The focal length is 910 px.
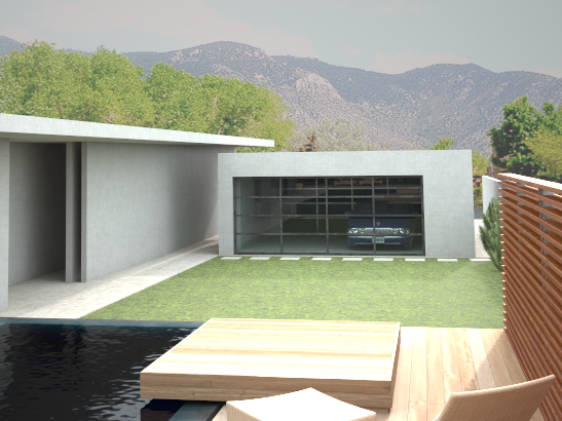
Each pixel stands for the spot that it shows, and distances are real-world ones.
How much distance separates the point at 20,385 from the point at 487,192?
92.3 ft

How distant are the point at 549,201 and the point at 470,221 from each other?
59.7 ft

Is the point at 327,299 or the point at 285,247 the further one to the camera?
the point at 285,247

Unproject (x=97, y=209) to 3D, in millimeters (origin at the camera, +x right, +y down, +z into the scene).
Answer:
(-4048, -11, 20065)

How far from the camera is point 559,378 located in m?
6.15

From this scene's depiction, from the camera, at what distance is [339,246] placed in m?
24.8

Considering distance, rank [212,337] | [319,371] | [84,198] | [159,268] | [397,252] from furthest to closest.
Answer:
[397,252] > [159,268] > [84,198] > [212,337] > [319,371]

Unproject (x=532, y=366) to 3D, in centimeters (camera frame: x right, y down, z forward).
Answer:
(209, 127, 795)

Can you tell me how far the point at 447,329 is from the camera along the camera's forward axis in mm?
10665

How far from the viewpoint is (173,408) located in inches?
294

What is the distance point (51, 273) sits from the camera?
21179mm

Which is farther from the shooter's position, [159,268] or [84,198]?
[159,268]

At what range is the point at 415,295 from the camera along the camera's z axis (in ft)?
57.5

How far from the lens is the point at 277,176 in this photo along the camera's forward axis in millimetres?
24826

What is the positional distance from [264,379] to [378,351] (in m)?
1.33

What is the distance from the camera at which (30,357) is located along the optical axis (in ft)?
30.6

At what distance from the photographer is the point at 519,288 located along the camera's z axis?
346 inches

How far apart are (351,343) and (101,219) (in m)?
12.6

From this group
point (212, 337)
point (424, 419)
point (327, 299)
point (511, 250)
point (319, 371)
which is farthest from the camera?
point (327, 299)

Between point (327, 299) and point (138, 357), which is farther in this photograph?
point (327, 299)

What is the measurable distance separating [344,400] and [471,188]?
17.4 metres

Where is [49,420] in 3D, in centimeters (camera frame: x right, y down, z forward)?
(-176, 158, 715)

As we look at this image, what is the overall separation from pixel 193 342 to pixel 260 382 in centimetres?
149
